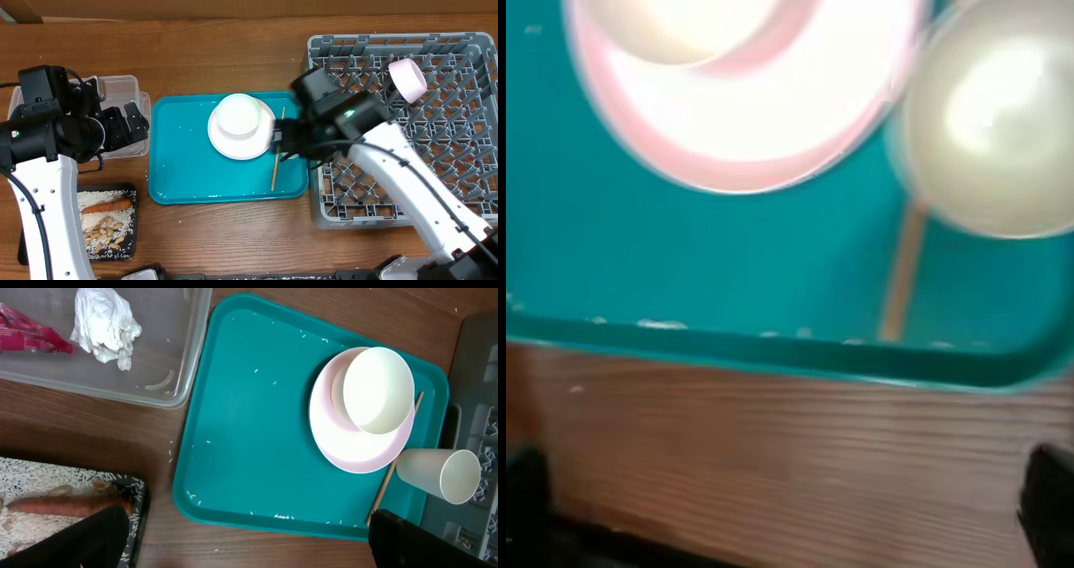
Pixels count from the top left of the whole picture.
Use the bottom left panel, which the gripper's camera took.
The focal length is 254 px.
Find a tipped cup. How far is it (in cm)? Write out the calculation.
Location: (439, 474)
Edges: (437, 496), (438, 449)
Size in the image = sqrt((438 - 437)^2 + (496 - 449)^2) = 47 px
Physical size ≈ 6.7 cm
Distance from the camera = focal length * physical size / size in the image = 254 * 6.7 / 47 = 36.2 cm
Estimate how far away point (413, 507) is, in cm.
42.9
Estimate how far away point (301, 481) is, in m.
0.38
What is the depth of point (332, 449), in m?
0.38
